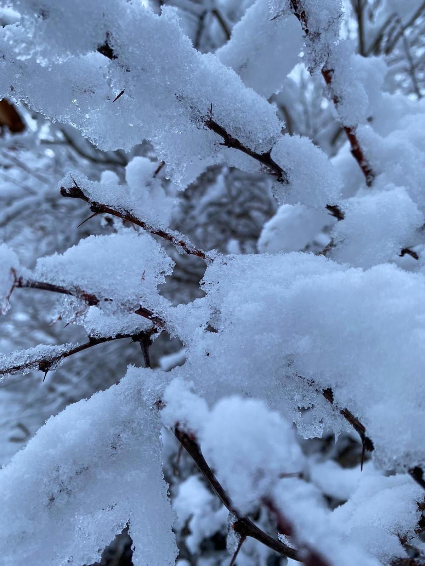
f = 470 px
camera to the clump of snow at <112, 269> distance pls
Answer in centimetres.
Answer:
24 cm
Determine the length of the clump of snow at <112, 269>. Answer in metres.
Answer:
0.07 m
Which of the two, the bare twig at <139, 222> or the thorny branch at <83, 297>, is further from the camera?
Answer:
The bare twig
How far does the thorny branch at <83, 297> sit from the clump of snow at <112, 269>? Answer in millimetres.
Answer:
28 mm
